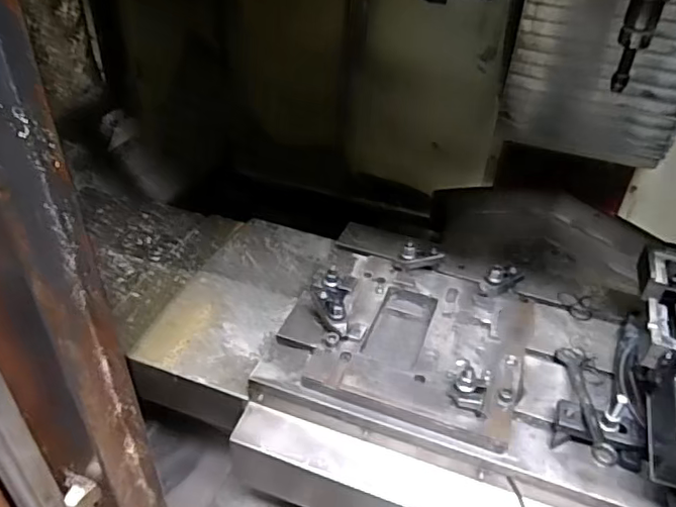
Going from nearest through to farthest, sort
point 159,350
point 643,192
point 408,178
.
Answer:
point 159,350, point 643,192, point 408,178

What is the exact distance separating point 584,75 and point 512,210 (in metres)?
0.451

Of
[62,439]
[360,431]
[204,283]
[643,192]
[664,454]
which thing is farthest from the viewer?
[643,192]

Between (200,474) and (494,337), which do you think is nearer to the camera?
(494,337)

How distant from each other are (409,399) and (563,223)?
3.249 feet

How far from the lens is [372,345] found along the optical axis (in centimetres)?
101.4

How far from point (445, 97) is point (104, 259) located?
0.992 metres

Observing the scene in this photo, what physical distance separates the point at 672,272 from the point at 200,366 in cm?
81.3

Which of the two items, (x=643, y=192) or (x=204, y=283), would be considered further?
(x=643, y=192)

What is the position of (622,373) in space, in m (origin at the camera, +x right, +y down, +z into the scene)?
(0.471, 0.198, 0.956)

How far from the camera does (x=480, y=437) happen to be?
860 mm

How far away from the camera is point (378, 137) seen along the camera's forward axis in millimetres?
1791

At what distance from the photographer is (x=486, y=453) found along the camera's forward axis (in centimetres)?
86.1

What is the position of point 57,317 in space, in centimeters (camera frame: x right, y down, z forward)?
(-21.9, 5.0, 45.9)

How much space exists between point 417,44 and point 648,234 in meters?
0.822

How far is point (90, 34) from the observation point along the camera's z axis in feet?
4.799

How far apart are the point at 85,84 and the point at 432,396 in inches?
44.85

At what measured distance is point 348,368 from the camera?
94.8 centimetres

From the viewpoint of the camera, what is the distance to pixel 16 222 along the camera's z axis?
39.6cm

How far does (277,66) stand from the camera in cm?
177.1

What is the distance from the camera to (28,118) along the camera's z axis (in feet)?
1.244

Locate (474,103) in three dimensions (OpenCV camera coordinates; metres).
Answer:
(0.377, -0.415, 1.606)
